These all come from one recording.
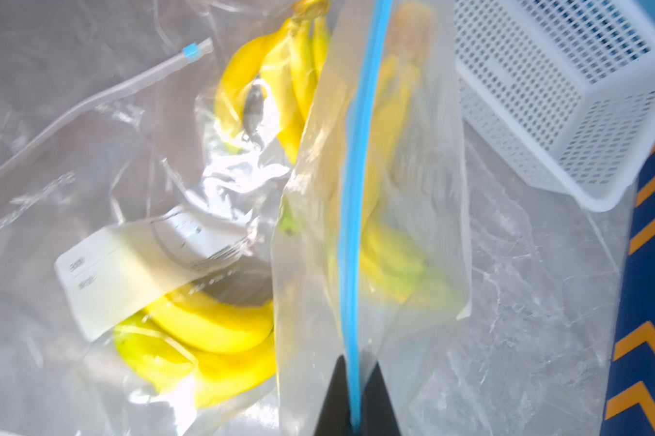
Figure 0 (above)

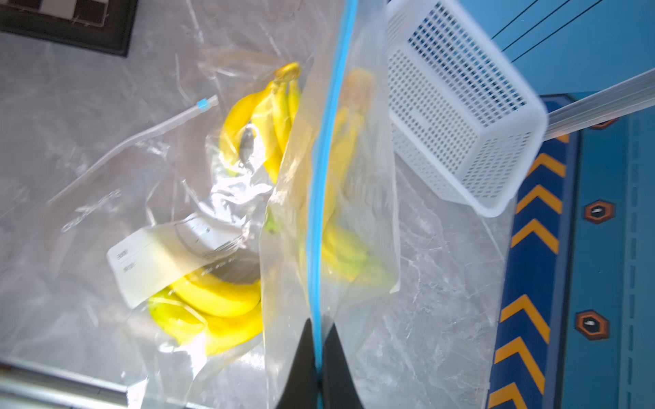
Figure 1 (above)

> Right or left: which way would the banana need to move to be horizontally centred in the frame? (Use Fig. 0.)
right
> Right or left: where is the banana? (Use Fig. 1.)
left
